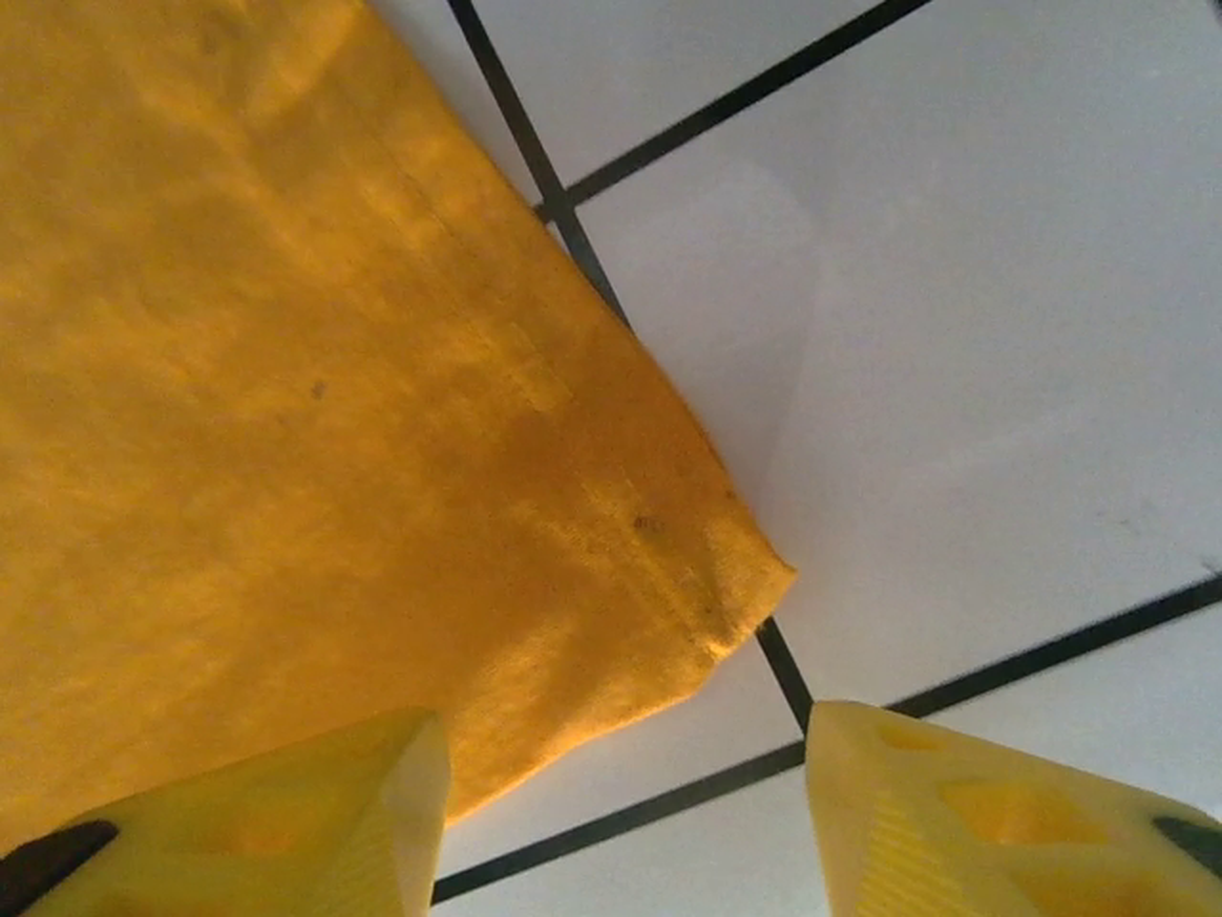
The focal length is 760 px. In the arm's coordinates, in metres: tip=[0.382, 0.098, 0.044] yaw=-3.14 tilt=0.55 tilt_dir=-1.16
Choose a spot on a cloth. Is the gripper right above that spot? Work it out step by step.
Cloth: at (346, 463)
Where the gripper would land: (671, 683)
Gap right in the picture ≈ -0.060 m
Gap up in the picture ≈ 0.038 m
Picture right, in the arm's axes = (cos(yaw), sin(yaw)) = (cos(-3.14), sin(-3.14)) = (-1.000, -0.002)
Picture up, in the arm's axes = (-sin(yaw), cos(yaw)) = (0.002, -1.000)
Move = gap right × picture right + gap up × picture up = -0.060 × (-1.000, -0.002) + 0.038 × (0.002, -1.000) = (0.060, -0.038) m
Goal = tip + move = (0.382, 0.098) + (0.060, -0.038) = (0.442, 0.060) m
Length of the move = √(0.060² + (-0.038)²) = 0.071 m
Lined up (within 0.02 m)? 0.071 ≥ 0.02, so no
